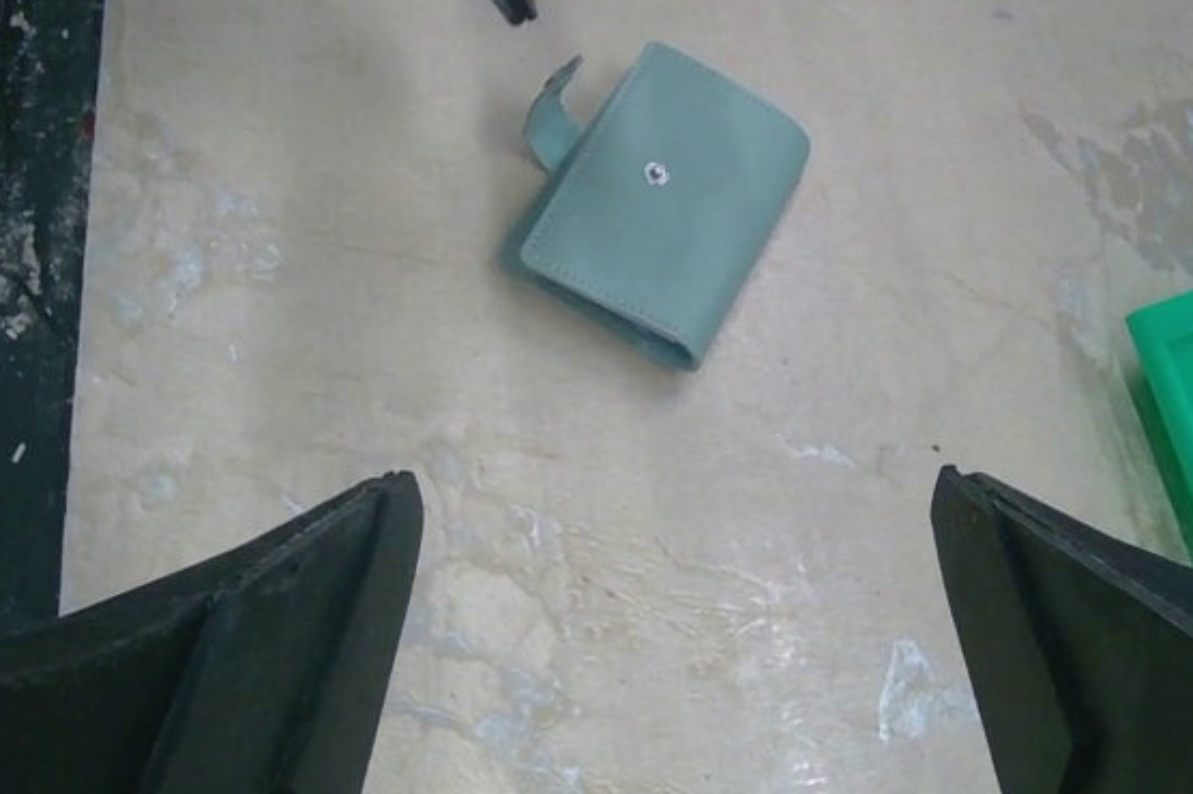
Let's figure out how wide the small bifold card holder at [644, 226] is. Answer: 9.3 cm.
